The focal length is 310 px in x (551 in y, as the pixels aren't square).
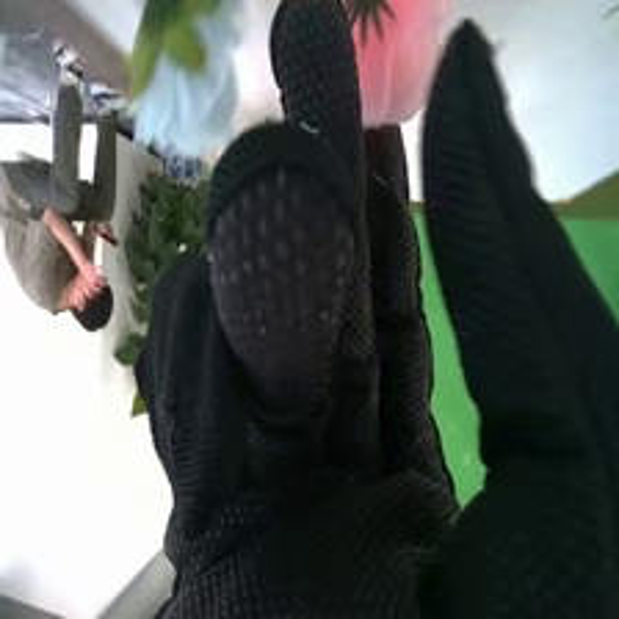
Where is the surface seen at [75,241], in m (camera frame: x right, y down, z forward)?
(-1.385, -0.216, 1.812)

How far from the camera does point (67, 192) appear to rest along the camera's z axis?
172.4 cm

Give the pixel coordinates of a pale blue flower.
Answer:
(186, 84)

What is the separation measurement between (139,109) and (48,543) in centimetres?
335.8

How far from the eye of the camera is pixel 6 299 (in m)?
2.47

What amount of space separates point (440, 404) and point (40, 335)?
2982 mm

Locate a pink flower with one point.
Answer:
(402, 56)

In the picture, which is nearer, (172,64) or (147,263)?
(172,64)

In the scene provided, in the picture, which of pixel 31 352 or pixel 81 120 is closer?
pixel 81 120

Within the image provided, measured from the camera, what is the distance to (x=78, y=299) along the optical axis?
1.83m

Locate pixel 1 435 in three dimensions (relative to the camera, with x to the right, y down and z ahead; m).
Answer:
(-2.525, 0.584, 2.520)

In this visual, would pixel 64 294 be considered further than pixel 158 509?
No

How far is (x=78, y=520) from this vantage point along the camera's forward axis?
8.248ft

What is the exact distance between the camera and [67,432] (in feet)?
8.20

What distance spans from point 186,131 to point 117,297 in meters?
2.92

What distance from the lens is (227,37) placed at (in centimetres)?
11.9

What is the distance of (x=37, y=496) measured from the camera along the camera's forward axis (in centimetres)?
250.6

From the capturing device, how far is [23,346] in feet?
8.15

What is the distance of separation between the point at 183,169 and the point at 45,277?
121.5cm
